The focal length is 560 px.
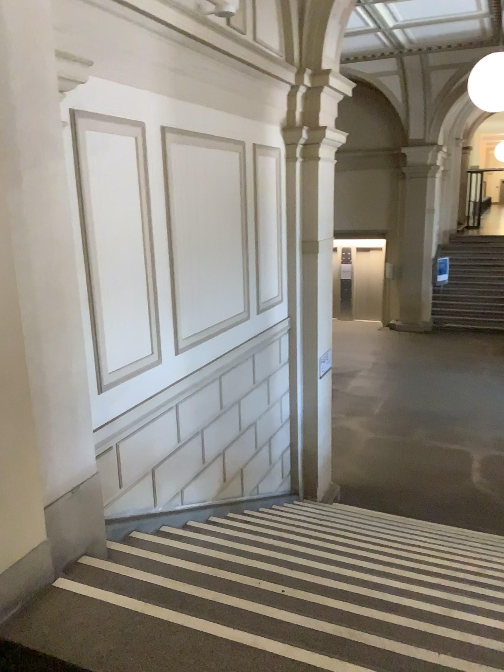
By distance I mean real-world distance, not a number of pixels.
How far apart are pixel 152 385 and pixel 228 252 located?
4.62ft

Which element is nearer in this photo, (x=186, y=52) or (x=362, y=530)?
(x=186, y=52)

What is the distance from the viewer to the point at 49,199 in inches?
89.4

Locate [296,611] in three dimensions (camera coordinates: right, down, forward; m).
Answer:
(0.17, 1.10, 2.23)

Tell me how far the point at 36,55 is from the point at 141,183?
1194 millimetres

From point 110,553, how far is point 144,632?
3.05ft

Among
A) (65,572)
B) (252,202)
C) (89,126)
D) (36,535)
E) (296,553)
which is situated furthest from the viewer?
(252,202)

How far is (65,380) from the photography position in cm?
245

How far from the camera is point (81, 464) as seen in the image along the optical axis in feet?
8.54

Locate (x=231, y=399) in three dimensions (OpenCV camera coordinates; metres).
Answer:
(-0.19, 0.55, 4.73)

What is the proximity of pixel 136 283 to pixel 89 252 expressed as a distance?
1.53 feet

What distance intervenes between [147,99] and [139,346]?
146 centimetres

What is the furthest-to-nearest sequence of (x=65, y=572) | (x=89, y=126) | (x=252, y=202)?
1. (x=252, y=202)
2. (x=89, y=126)
3. (x=65, y=572)

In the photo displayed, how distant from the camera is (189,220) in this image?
12.8 ft

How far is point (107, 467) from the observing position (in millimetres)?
3180

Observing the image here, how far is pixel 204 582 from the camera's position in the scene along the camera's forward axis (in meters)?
2.48

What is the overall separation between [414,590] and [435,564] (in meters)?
0.78

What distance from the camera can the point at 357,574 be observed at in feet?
9.92

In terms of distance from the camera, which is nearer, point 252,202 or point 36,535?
point 36,535

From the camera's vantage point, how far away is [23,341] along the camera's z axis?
6.80 ft

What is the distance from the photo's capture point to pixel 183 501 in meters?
4.07

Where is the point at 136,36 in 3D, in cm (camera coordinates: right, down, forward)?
(-65, -167, 315)

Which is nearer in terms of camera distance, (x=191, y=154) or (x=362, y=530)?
(x=191, y=154)
